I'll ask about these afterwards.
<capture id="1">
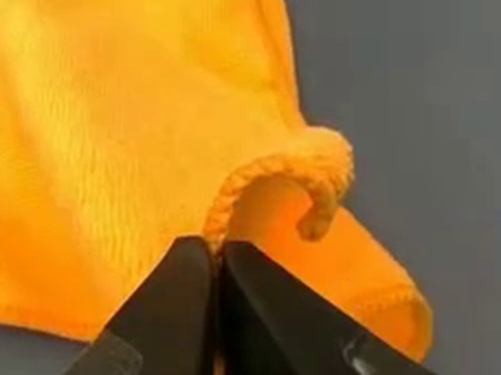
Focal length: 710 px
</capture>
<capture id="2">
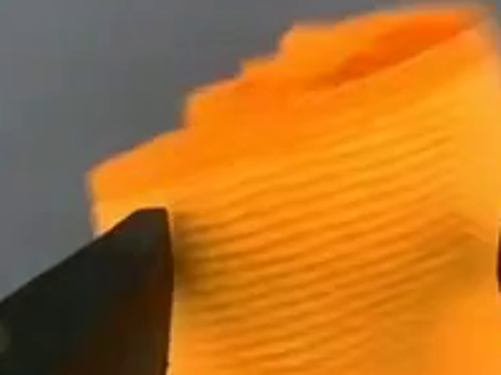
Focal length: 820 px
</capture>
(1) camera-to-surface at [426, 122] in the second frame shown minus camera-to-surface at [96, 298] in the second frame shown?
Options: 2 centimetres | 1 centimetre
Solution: 2 centimetres
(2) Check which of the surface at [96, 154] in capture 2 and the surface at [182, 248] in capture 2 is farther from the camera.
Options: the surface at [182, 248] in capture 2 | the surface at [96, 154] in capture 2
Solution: the surface at [96, 154] in capture 2
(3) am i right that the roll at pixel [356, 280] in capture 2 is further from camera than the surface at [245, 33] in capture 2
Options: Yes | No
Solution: No
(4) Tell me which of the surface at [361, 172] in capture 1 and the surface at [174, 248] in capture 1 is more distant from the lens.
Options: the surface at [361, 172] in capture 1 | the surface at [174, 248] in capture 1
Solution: the surface at [361, 172] in capture 1
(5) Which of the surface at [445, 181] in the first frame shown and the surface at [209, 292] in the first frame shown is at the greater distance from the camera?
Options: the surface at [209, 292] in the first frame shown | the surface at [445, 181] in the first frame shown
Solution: the surface at [445, 181] in the first frame shown
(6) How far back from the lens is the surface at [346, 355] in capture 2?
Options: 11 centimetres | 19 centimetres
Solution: 11 centimetres
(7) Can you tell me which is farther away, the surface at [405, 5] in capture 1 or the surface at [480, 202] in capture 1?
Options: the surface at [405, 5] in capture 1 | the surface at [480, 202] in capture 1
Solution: the surface at [405, 5] in capture 1
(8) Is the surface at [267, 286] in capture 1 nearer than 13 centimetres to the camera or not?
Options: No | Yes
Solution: Yes
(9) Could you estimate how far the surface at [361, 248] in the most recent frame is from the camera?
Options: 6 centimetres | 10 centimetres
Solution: 10 centimetres
